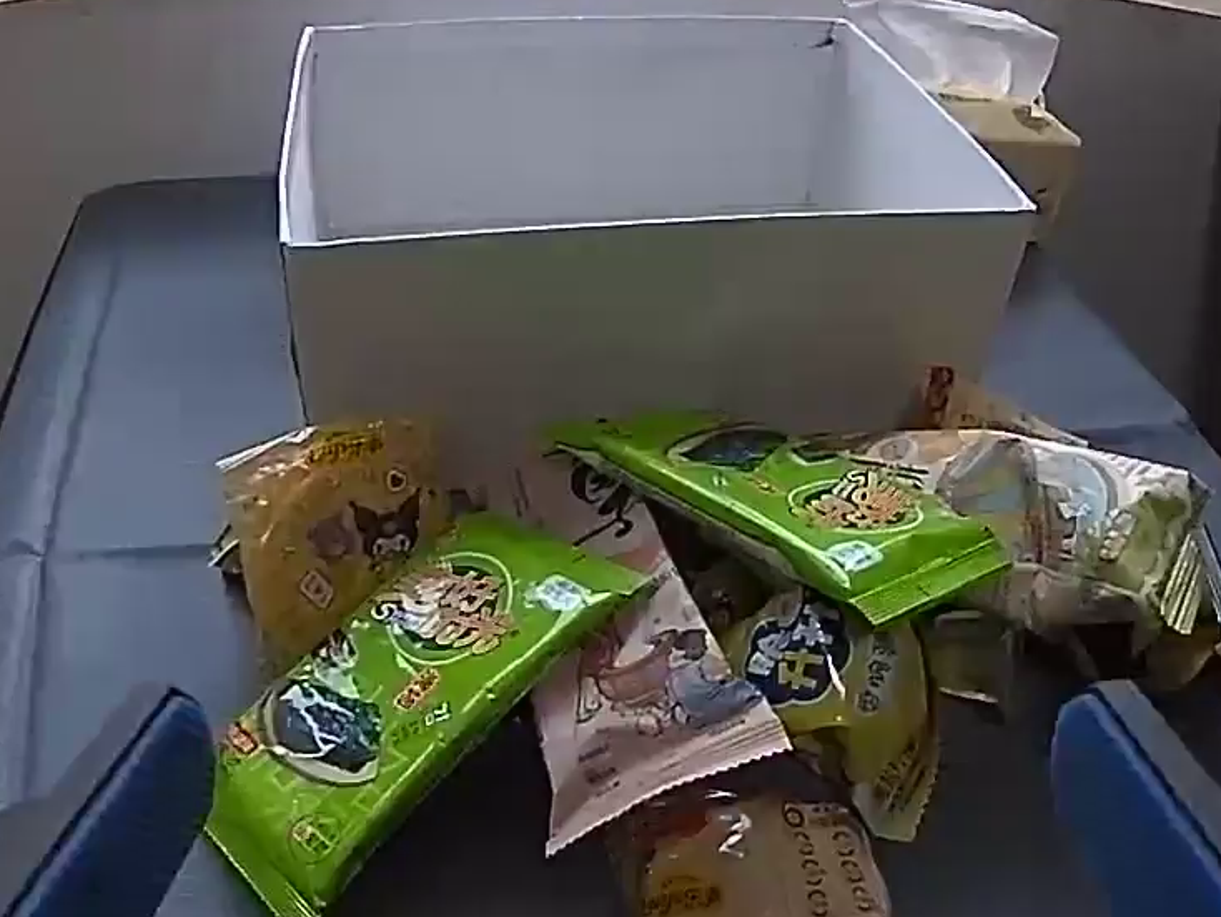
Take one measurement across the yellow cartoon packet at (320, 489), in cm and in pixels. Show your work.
Physical span ≈ 5.9 cm
Edges: (295, 431), (367, 596)
Span in pixels = sqrt((367 - 295)^2 + (596 - 431)^2) = 180 px
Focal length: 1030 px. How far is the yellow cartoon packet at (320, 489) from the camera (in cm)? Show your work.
Depth = focal length * physical span / span in pixels = 1030 * 5.9 / 180 = 33.8 cm
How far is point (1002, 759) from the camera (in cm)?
32.9
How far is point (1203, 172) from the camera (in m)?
0.768
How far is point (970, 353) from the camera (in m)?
0.426
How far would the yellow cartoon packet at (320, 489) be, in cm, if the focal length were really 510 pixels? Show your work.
Depth = focal length * physical span / span in pixels = 510 * 5.9 / 180 = 16.7 cm
